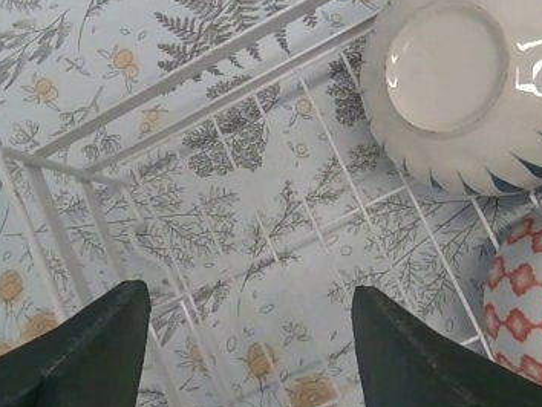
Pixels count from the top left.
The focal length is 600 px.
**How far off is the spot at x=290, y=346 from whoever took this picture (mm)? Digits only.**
359

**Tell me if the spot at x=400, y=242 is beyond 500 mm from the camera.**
No

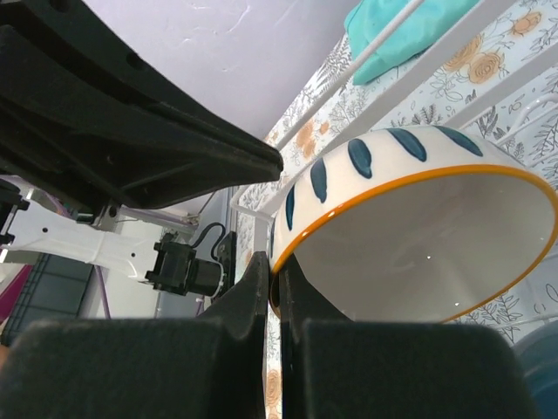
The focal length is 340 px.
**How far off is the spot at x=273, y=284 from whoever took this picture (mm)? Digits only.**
102

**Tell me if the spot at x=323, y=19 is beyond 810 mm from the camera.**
No

